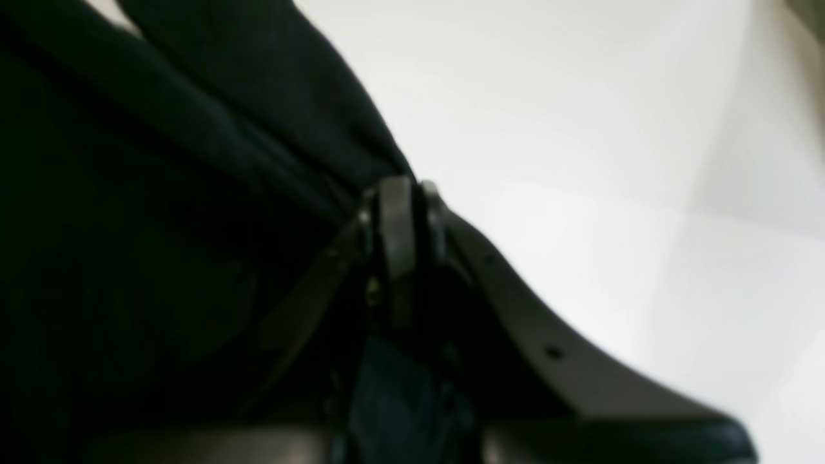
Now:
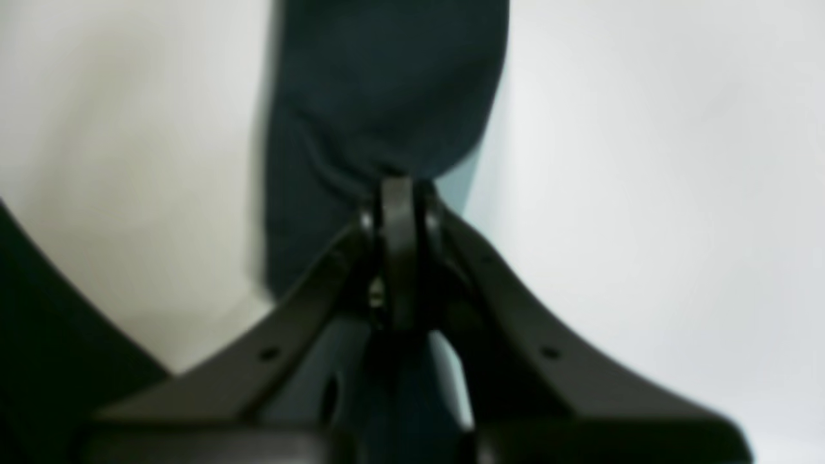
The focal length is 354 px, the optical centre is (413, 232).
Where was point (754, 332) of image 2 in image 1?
[502, 107]
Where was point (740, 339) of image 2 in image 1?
[493, 112]
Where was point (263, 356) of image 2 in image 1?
on the gripper
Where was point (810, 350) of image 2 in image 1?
[541, 121]
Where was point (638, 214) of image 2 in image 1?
[418, 20]
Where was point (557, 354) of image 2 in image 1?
on the gripper
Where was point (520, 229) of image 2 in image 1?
[324, 23]
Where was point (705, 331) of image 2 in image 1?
[468, 105]
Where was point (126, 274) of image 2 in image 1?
out of view
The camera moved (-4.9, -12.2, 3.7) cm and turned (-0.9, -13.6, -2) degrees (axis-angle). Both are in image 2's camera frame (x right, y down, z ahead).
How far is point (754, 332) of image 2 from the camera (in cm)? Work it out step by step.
Same point in image 1: (502, 107)
Lens distortion: small
Without the rotation = (502, 107) rotated by (0.9, 13.6, 2) degrees = (605, 93)
Disparity in y = 93 − 332 = -239 px
Pixels from centre = 93 − 232 = -139 px
Depth = (focal length × move down − pixels from centre × move ahead) / disparity = (354 × (-12.2) − (-139) × 3.7) / (-239) = (-4318.8 − (-514.3)) / (-239) = -3804.5 / (-239) = 15.9 cm
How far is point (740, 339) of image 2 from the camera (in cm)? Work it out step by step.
Same point in image 1: (493, 112)
Lens distortion: small
Without the rotation = (493, 112) rotated by (0.9, 13.6, 2) degrees = (594, 99)
Disparity in y = 99 − 339 = -240 px
Pixels from centre = 99 − 232 = -133 px
Depth = (focal length × move down − pixels from centre × move ahead) / disparity = (354 × (-12.2) − (-133) × 3.7) / (-240) = (-4318.8 − (-492.1)) / (-240) = -3826.7 / (-240) = 15.9 cm
